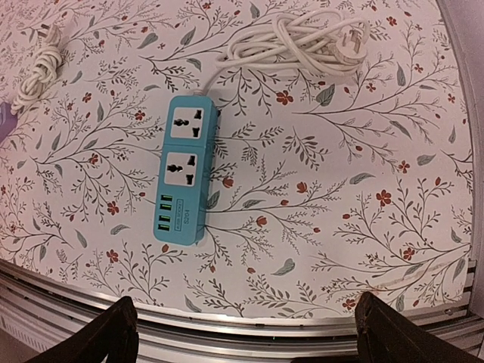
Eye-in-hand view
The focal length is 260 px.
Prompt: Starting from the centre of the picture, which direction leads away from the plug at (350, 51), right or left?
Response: left

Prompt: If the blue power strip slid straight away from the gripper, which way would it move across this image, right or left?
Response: left

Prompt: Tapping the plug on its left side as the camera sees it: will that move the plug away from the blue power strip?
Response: yes

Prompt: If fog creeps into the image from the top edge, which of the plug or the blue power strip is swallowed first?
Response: the plug

